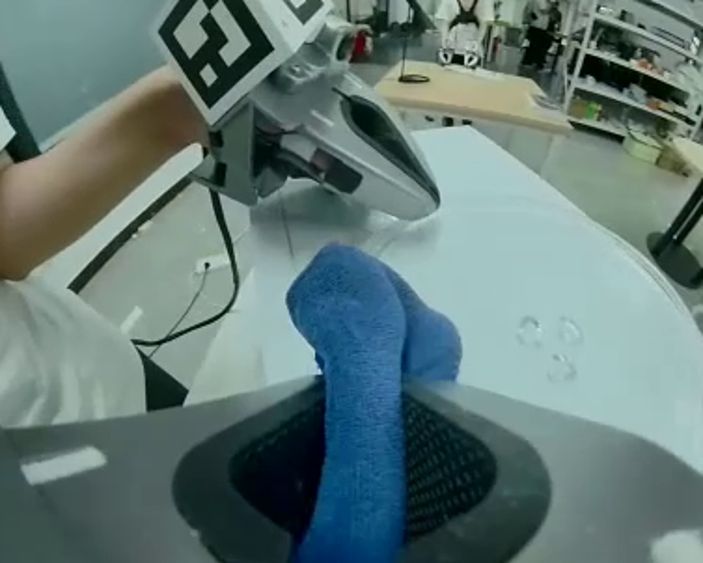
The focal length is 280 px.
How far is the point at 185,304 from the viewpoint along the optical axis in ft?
4.680

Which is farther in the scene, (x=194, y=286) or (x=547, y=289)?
(x=194, y=286)

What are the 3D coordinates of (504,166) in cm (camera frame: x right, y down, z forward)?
(16.6, -12.1, 26.0)

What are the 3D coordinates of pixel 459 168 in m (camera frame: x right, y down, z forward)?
(0.112, -0.116, 0.261)

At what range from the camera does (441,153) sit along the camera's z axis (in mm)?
282

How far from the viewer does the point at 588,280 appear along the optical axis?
166 millimetres

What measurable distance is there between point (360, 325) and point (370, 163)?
10.0 centimetres

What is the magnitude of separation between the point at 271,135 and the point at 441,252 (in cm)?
13.5

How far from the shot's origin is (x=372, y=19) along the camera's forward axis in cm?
316.2

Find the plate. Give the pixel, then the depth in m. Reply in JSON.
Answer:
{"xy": [603, 273], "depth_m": 0.167}

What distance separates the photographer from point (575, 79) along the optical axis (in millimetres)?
2017

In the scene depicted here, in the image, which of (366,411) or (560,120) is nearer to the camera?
(366,411)

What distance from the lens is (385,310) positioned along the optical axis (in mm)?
98

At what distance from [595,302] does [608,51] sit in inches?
156.94

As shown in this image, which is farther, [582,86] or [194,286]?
[582,86]

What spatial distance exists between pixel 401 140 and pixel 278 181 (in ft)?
0.304

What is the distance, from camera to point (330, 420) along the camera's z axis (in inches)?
3.21

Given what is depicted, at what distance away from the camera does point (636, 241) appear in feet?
4.777

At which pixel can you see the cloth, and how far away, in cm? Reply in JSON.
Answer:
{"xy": [362, 368], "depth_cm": 8.4}
